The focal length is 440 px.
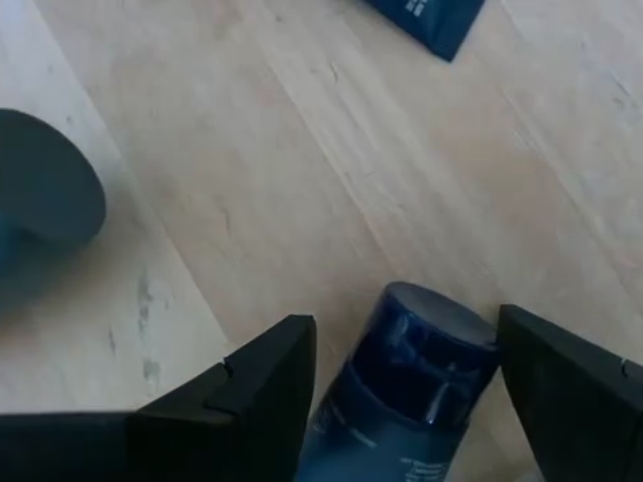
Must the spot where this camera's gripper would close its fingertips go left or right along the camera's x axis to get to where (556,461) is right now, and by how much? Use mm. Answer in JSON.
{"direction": "right", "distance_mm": 22}

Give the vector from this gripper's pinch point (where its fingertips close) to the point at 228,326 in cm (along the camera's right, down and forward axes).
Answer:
(-4.5, 0.1, 0.5)

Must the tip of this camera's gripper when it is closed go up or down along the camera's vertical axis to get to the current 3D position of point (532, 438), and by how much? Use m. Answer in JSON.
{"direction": "down", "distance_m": 0.020}

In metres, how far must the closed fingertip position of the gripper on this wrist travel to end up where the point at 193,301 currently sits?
0.054

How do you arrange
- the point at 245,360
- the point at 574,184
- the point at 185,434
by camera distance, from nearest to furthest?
1. the point at 185,434
2. the point at 245,360
3. the point at 574,184

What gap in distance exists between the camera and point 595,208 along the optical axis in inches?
3.80

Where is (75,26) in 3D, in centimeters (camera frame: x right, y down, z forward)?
(-6.4, -5.7, 12.1)

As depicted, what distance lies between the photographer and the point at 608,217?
3.77 inches

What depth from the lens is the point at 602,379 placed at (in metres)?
0.063

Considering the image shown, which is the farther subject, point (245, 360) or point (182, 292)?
point (182, 292)

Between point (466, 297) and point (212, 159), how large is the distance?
0.072 m

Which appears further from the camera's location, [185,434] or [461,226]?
[461,226]

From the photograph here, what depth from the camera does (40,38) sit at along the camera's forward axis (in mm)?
123

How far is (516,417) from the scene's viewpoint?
100 mm

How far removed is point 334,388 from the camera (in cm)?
9.1

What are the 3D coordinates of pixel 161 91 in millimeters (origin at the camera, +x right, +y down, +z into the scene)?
(-41, -38, 116)

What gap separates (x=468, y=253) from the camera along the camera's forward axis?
0.334 feet

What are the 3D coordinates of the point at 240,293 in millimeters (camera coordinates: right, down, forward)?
(-20, 13, 112)

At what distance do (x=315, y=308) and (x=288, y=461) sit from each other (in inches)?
1.43

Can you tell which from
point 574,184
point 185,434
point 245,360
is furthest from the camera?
point 574,184

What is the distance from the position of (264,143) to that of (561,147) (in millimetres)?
73

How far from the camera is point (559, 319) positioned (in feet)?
0.321

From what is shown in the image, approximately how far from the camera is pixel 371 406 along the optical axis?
0.083 m

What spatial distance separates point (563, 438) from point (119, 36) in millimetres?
138

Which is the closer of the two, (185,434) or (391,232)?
(185,434)

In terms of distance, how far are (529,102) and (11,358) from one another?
14.9cm
